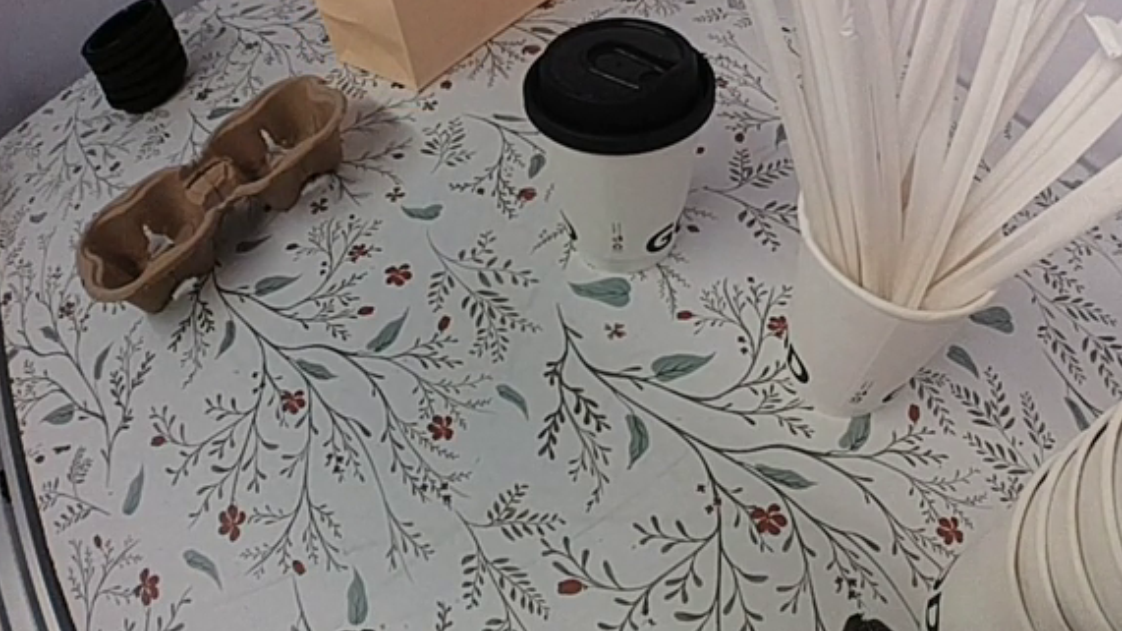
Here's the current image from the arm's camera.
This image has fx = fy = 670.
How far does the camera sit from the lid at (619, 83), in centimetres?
27.7 cm from the camera.
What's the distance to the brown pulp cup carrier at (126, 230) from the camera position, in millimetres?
It's about 379 mm away.
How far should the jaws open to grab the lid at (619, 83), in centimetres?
Looks like 8.6 cm.
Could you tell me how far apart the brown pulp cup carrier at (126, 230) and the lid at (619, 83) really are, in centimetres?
Somewhere around 35.1 cm.
